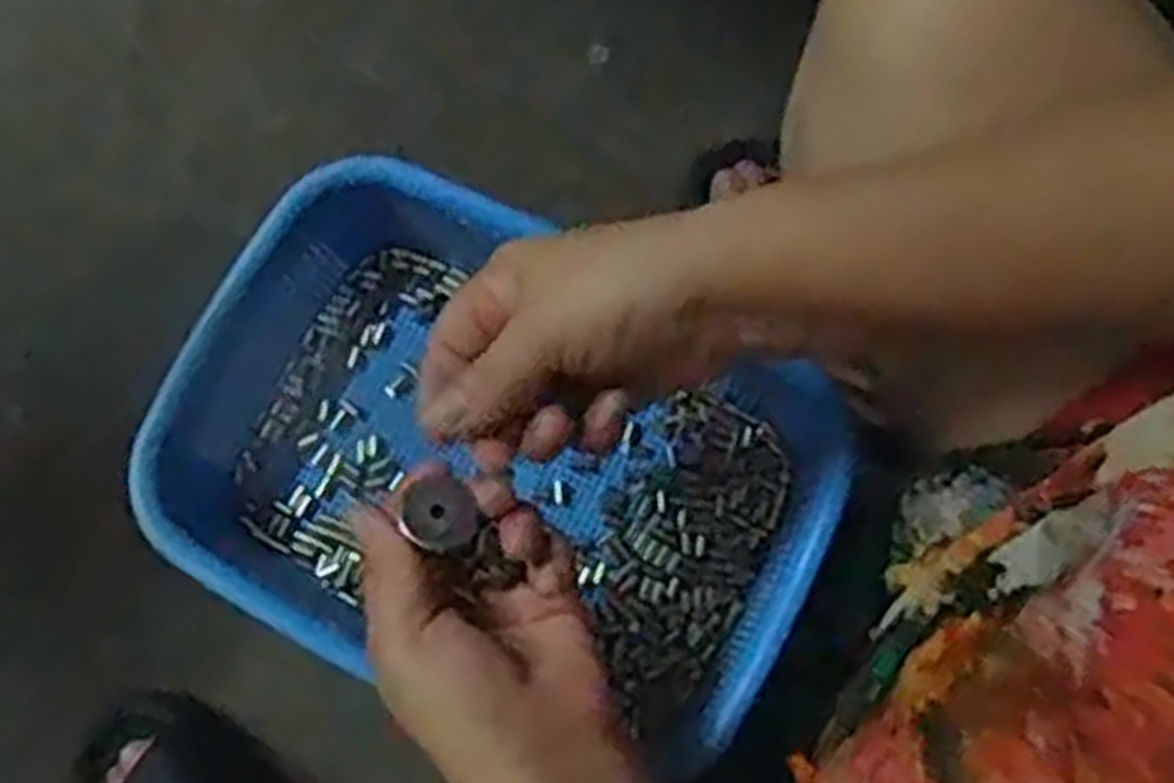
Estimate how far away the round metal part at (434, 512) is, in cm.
44.9
